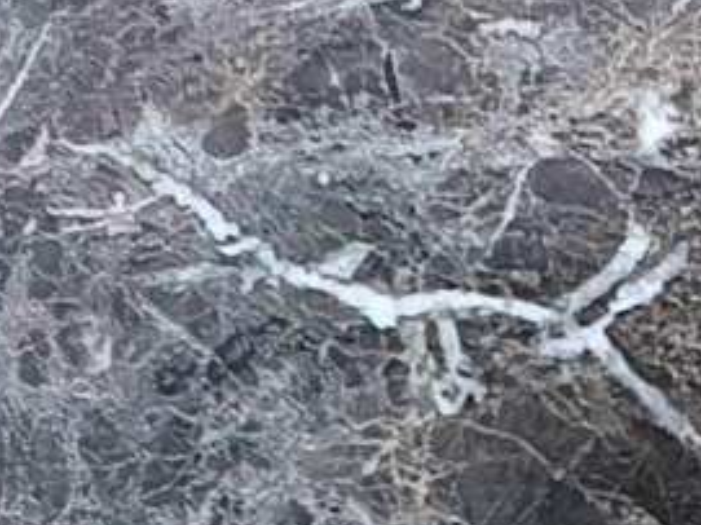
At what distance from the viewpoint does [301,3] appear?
245mm

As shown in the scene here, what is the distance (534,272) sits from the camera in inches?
6.98

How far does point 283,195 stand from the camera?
0.219 meters

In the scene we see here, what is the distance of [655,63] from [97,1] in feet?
0.670

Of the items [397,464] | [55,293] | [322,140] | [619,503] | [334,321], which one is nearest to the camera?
[619,503]

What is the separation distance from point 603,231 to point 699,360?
34 mm

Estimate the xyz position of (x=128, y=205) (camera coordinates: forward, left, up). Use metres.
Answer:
(0.248, 0.063, 0.017)

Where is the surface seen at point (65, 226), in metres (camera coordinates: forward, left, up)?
(0.260, 0.086, 0.012)

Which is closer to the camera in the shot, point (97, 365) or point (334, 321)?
point (334, 321)

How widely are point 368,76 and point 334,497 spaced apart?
0.104 meters

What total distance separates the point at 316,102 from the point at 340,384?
0.076 m

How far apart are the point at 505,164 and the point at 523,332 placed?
0.130ft

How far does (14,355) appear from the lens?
0.250m

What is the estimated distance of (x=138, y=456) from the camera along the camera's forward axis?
0.211 m

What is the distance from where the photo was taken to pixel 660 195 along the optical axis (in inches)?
6.68

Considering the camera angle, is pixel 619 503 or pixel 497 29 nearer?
pixel 619 503

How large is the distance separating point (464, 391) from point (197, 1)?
6.35 inches

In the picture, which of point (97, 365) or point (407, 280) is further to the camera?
point (97, 365)

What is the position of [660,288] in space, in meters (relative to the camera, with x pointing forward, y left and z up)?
(0.163, -0.059, -0.004)

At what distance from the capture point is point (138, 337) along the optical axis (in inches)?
8.90

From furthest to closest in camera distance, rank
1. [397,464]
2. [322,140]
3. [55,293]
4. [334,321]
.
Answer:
[55,293] → [322,140] → [334,321] → [397,464]

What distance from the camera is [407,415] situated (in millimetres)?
179

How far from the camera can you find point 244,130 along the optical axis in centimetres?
23.5
